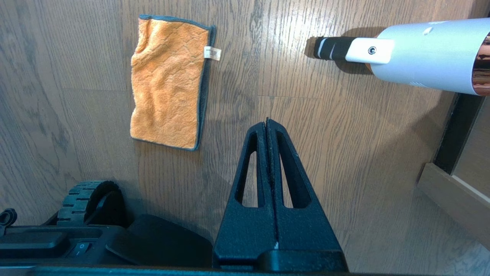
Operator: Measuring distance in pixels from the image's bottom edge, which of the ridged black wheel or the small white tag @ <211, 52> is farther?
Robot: the small white tag
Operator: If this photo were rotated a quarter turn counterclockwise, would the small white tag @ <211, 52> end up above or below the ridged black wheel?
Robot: above
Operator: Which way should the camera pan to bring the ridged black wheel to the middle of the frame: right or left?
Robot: left
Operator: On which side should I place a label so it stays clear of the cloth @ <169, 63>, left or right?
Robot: right
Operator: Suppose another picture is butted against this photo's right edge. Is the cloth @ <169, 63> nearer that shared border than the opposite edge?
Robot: no
